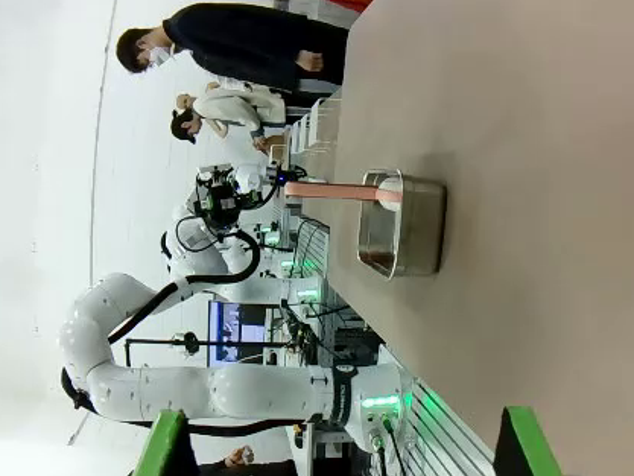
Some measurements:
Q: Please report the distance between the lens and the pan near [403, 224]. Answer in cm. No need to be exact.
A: Looks like 59 cm.
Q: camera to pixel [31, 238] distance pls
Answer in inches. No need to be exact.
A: Somewhere near 176 in.
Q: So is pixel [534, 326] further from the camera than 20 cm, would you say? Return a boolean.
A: True
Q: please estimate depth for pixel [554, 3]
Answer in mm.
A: 404 mm from the camera.
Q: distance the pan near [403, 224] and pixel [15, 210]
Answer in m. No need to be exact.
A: Estimated: 4.77 m.
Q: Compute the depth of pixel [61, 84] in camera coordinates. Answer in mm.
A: 4524 mm.
